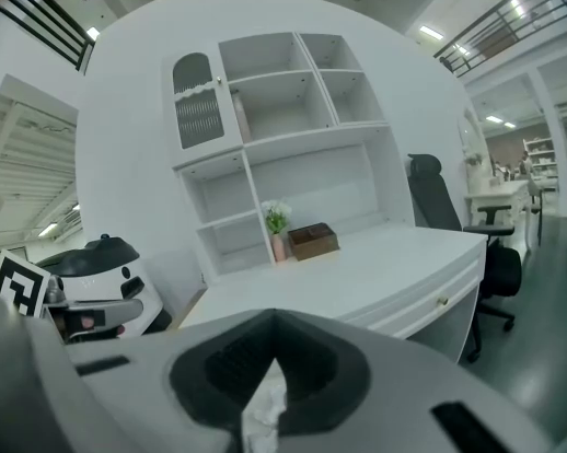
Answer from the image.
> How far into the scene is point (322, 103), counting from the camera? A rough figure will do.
Approximately 62 cm
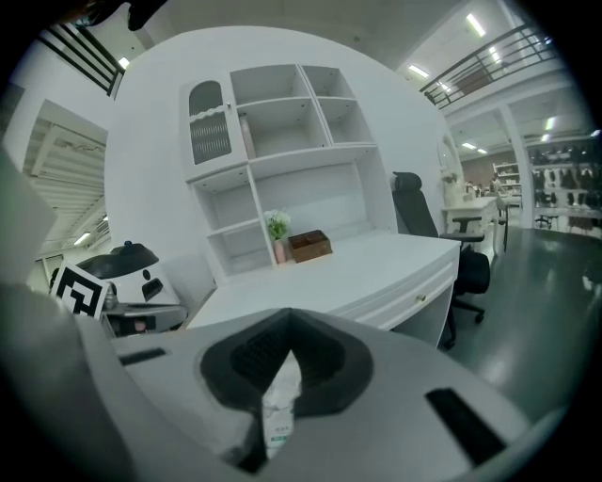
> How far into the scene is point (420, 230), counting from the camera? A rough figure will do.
Approximately 82 cm
